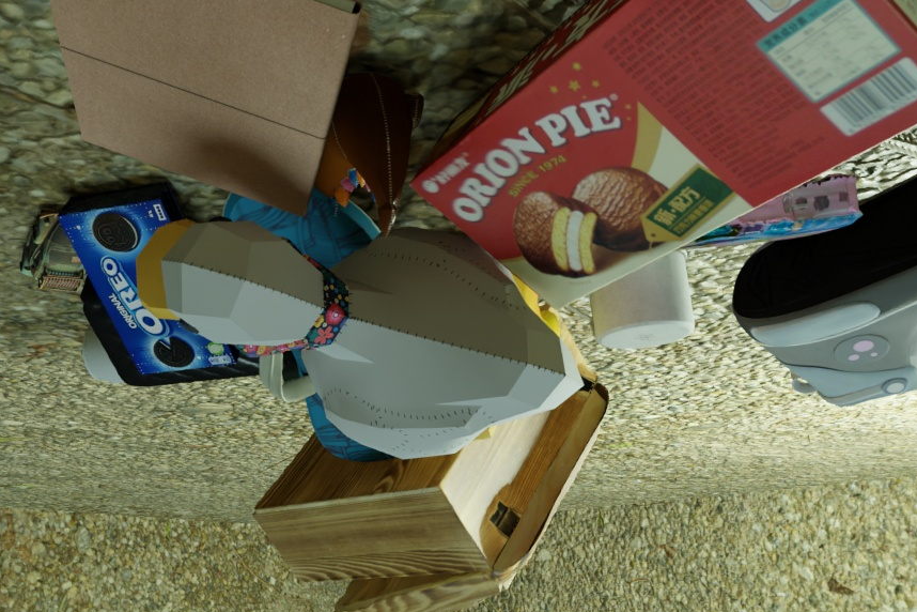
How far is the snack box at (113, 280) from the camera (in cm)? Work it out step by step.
Edge pixels: (108, 191), (191, 371)
Actual size parallel to the image plane ≈ 14.4 cm
Size in pixels = √((191 - 108)² + (371 - 191)²) = 198 px
Focal length ≈ 980 px
Distance = focal length · actual size / size in pixels = 980 · 14.4 / 198 = 71.3 cm
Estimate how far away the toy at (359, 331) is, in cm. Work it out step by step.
Edge pixels: (150, 311), (549, 325)
Actual size parallel to the image plane ≈ 23.8 cm
Size in pixels = √((549 - 150)² + (325 - 311)²) = 399 px
Distance = focal length · actual size / size in pixels = 980 · 23.8 / 399 = 58.5 cm
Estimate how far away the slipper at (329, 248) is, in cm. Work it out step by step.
Edge pixels: (251, 199), (363, 462)
Actual size parallel to the image plane ≈ 21.3 cm
Size in pixels = √((363 - 251)² + (462 - 199)²) = 286 px
Distance = focal length · actual size / size in pixels = 980 · 21.3 / 286 = 73.0 cm
